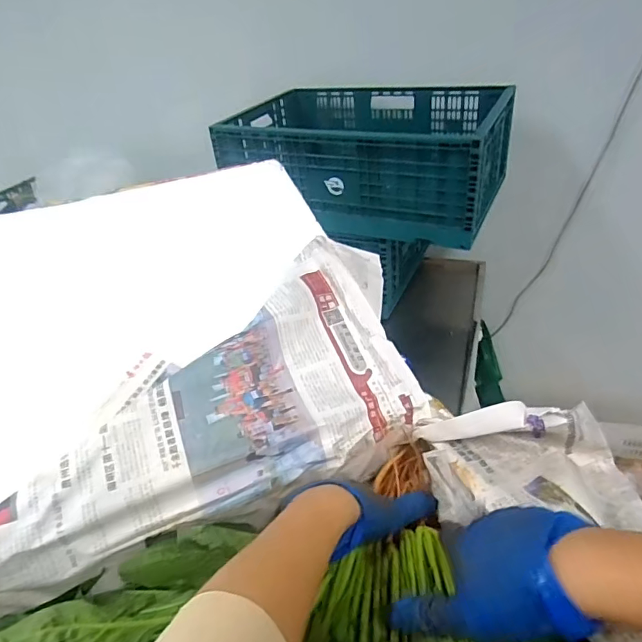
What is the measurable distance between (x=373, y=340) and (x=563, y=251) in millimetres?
1546

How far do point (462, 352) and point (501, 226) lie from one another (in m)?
0.768

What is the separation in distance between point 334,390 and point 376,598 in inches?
7.57

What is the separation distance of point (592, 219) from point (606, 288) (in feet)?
0.827

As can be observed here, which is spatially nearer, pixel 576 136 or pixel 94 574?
pixel 94 574

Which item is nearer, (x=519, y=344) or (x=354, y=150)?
(x=354, y=150)

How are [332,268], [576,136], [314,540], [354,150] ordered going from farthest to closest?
1. [576,136]
2. [354,150]
3. [332,268]
4. [314,540]

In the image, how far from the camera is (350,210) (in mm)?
1051

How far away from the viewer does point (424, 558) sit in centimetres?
36.8

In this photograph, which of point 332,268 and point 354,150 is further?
point 354,150

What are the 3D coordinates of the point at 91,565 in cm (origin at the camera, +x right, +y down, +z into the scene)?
(-19.0, 20.2, 39.9)

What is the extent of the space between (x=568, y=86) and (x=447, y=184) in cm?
70.1

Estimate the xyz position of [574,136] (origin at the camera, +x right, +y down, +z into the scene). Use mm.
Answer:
(709, -516, 1353)

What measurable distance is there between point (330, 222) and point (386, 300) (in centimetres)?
23.9

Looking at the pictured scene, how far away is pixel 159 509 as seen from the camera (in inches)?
16.23

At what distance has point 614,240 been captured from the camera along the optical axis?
1749 mm

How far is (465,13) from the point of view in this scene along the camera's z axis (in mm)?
1513

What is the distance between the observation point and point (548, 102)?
1.385 metres

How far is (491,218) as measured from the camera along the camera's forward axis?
1.639 metres

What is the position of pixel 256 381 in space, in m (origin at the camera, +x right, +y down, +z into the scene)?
(-0.065, 0.061, 0.488)

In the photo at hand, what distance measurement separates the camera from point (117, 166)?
1481 millimetres

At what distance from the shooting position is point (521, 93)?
4.704 feet

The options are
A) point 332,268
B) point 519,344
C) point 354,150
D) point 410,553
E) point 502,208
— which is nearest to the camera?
point 410,553
